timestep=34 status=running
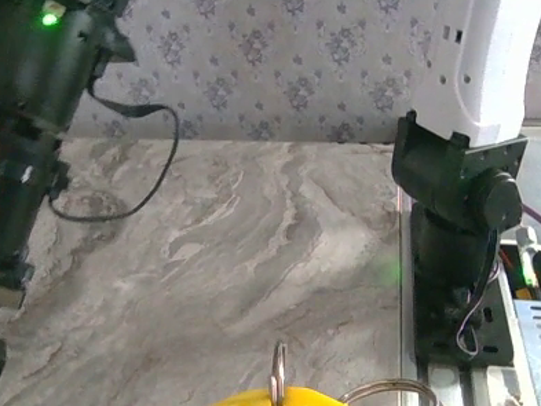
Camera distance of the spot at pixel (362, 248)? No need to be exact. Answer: 511 mm.
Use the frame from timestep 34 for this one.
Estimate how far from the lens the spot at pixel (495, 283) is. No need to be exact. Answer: 449 mm.
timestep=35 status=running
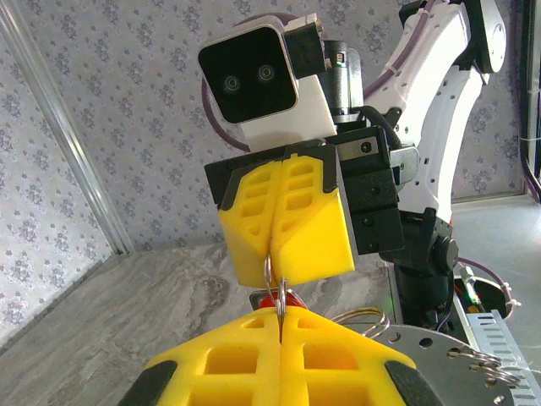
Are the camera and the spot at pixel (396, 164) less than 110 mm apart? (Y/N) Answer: N.
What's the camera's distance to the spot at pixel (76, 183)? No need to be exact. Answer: 877 mm.
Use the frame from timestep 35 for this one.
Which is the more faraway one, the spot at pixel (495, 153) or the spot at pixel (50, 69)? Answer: The spot at pixel (50, 69).
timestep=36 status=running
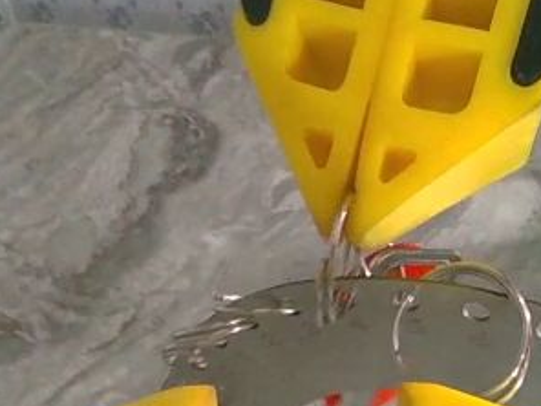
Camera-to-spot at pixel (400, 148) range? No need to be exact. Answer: 110 mm.
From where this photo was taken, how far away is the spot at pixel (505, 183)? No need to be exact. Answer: 528 mm.
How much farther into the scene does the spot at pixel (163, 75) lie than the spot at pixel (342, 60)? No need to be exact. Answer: 587 mm.
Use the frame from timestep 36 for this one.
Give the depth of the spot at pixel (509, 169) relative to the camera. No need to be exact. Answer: 116 mm.
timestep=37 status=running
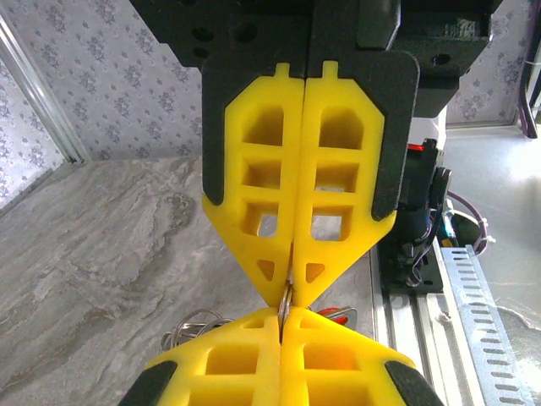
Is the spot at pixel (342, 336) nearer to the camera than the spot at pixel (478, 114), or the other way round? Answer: The spot at pixel (342, 336).
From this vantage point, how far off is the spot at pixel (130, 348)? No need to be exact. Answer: 388 mm.
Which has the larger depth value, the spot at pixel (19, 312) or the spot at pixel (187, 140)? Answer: The spot at pixel (187, 140).
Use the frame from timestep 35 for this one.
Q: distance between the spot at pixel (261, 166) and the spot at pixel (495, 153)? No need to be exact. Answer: 678 mm.
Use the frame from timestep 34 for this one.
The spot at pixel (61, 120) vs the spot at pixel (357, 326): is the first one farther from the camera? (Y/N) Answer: N.
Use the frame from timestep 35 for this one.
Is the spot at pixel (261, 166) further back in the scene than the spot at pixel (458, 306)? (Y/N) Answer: N.
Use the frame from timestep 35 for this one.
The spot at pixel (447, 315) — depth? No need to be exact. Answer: 402 mm.
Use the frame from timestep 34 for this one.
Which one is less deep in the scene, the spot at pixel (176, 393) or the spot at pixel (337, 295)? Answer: The spot at pixel (176, 393).
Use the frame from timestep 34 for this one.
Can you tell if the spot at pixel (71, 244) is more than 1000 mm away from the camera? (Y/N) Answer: N.
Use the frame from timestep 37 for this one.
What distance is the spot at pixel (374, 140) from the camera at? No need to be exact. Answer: 80 mm.
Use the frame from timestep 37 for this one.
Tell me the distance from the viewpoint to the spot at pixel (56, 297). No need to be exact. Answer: 468 mm.
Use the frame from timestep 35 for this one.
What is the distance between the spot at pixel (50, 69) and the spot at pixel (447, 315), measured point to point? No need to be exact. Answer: 971 mm.
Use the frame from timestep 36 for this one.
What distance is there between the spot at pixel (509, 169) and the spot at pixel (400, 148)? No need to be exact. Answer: 20 mm.
